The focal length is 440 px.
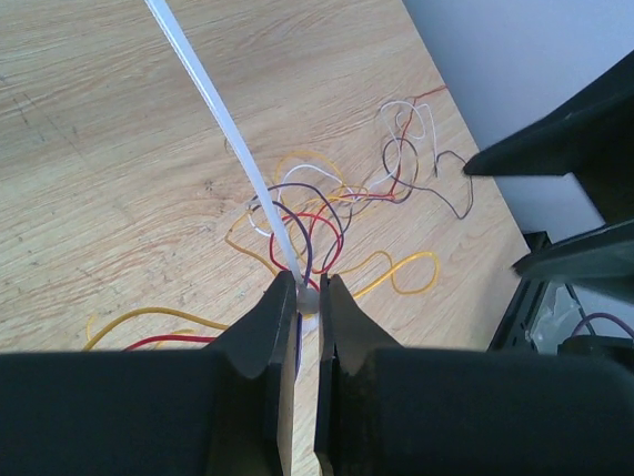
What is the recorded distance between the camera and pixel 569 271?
0.195 metres

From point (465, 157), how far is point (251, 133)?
0.372 metres

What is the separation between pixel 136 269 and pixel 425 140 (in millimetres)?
417

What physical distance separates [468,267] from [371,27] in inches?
13.22

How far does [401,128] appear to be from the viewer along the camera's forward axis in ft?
1.788

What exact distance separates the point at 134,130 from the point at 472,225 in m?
0.458

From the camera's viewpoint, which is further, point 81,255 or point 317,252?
point 317,252

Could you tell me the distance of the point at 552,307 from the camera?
701 millimetres

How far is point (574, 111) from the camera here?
0.667 ft

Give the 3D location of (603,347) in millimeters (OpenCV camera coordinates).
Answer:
(299, 115, 456)

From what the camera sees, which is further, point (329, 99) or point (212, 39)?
point (329, 99)

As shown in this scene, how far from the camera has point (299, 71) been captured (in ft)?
1.471

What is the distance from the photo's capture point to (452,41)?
68.2 cm

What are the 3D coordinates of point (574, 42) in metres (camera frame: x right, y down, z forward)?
(0.351, -0.267, 0.593)

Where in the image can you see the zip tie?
(220,118)

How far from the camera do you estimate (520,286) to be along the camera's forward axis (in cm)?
65.7

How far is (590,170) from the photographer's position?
23.5cm

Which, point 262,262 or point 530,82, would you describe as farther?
point 530,82
